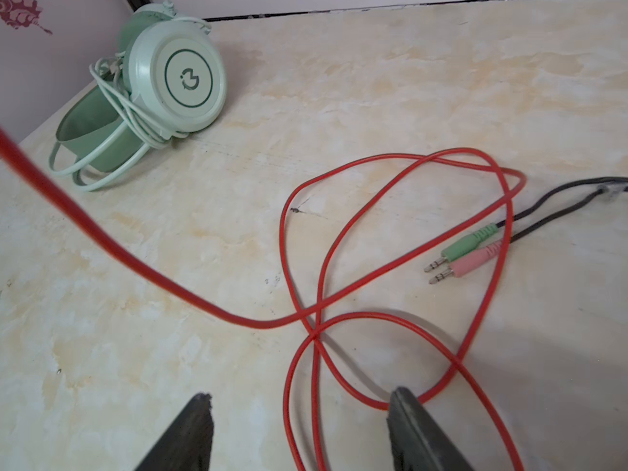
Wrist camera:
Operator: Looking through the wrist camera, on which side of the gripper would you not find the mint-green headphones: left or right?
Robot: Right.
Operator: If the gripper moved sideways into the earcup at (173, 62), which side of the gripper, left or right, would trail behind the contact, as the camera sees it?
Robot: Right.
